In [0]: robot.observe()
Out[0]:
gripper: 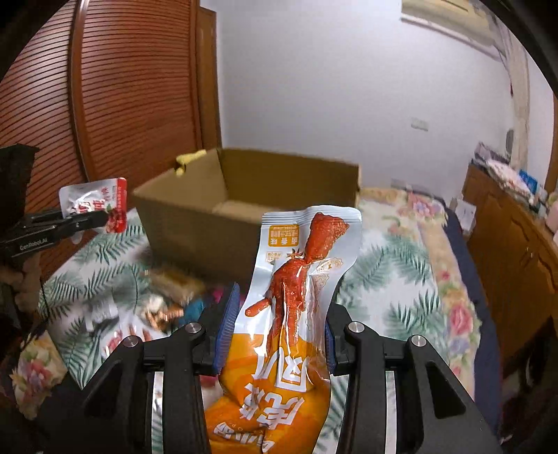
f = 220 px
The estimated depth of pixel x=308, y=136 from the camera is 72.7 inches.
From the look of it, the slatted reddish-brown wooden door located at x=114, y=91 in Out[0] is 21.6 inches from the camera.
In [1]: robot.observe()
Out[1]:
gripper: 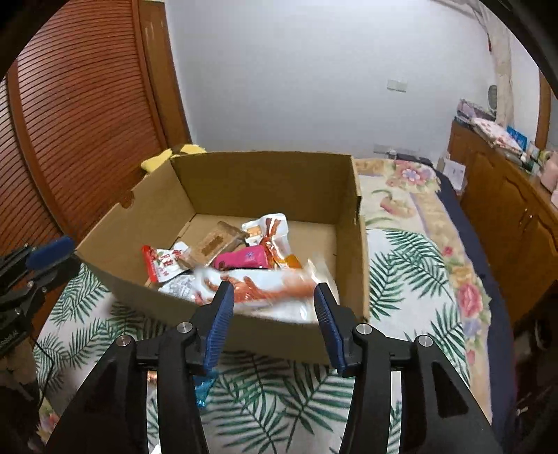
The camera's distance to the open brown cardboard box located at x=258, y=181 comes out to 12.9 inches.
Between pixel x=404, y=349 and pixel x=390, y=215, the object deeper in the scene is pixel x=390, y=215.
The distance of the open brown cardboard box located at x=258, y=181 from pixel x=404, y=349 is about 11.8 inches.
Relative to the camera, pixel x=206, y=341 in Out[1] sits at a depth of 2.8 inches.
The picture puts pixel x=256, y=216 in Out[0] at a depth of 17.1 inches.
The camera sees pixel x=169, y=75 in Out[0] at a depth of 30.5 inches.
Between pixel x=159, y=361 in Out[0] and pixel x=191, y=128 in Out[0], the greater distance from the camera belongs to pixel x=191, y=128 in Out[0].
